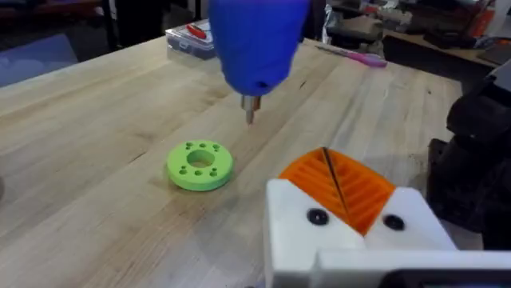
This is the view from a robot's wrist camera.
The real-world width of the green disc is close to 3.4in.
